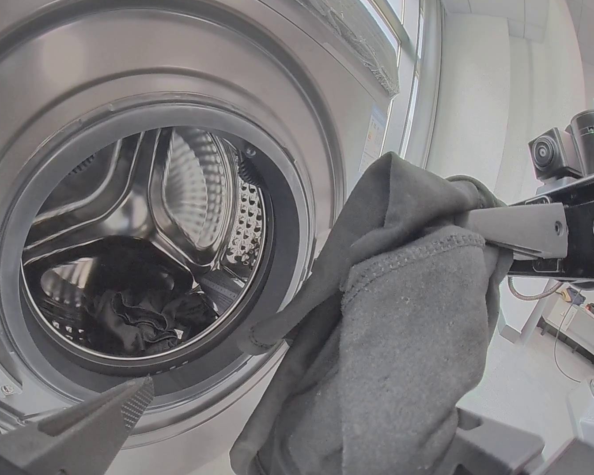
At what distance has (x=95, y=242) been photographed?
1.048ft

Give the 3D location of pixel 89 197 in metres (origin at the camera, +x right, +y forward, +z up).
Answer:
(-0.346, 0.291, 0.080)

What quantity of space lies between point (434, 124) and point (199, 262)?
2.327 meters

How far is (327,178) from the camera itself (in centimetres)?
28.9

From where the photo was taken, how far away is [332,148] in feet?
0.891

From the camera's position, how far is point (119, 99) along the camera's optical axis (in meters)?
0.101

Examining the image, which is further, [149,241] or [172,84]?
[149,241]

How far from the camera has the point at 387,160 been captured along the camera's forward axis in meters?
0.089

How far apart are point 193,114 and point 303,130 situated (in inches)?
4.73

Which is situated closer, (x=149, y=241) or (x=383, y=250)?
(x=383, y=250)

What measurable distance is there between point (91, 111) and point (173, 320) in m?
0.378

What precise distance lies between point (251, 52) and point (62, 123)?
144 mm

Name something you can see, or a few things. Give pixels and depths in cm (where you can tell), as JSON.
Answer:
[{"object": "drum", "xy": [130, 314], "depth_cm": 28.3}, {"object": "cloth", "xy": [379, 367]}]

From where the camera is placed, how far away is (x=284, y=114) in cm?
20.5

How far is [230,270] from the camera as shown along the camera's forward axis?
1.785 feet

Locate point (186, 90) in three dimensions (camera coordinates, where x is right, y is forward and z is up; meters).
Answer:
(-0.071, 0.132, 0.104)

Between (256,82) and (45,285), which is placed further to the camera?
(45,285)

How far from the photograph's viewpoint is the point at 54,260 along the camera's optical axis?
0.268m
